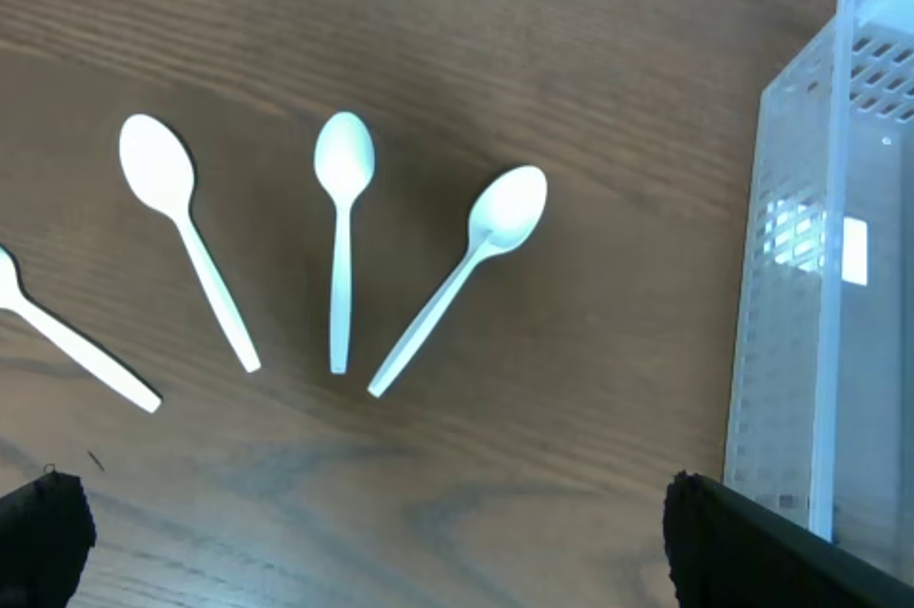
**Report the distance the plastic spoon seen at (156, 162) lies ahead of the fingertips along the gripper's heading.
[a] 28.9 centimetres [b] 62.8 centimetres**
a

**Tell me the sideways offset of the plastic spoon seen at (156, 162) relative to the end effector.
[a] right 12.6 centimetres [b] left 12.6 centimetres**
b

